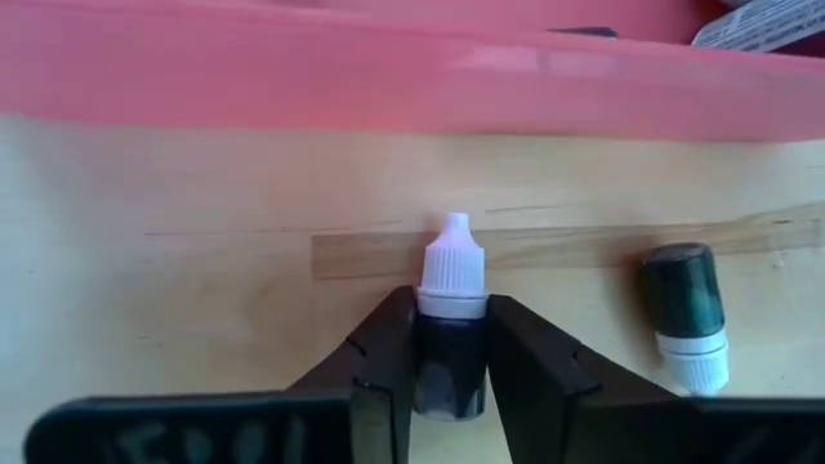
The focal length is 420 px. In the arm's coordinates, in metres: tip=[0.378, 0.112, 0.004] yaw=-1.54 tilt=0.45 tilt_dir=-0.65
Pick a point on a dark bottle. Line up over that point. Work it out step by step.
Dark bottle: pixel (449, 348)
Going straight down, the gripper lands at: (454, 308)
Offset right in the picture ≈ -0.008 m
Offset up in the picture ≈ -0.006 m
Picture right, in the arm's axes = (cos(yaw), sin(yaw)) = (cos(-1.54), sin(-1.54)) = (0.031, -1.000)
Picture up, in the arm's axes = (-sin(yaw), cos(yaw)) = (1.000, 0.031)
Move = offset right × picture right + offset up × picture up = -0.008 × (0.031, -1.000) + (-0.006) × (1.000, 0.031) = (-0.006, 0.008) m
Target = tip + move = (0.378, 0.112) + (-0.006, 0.008) = (0.372, 0.120) m
Distance to move = √((-0.006)² + 0.008²) = 0.010 m
Lined up before moving (within 0.02 m)? 0.010 < 0.02, so yes
